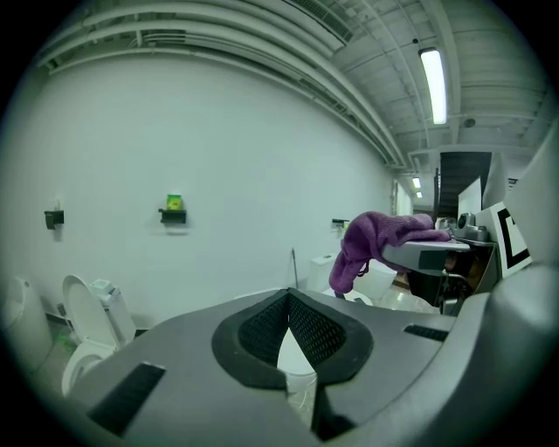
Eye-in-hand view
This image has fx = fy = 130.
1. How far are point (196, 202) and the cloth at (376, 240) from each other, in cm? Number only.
103.5
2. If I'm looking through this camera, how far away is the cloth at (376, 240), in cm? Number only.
13.1
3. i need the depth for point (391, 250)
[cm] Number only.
12.1
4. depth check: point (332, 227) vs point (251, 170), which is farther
point (332, 227)
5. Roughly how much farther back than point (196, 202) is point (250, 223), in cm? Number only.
24.4
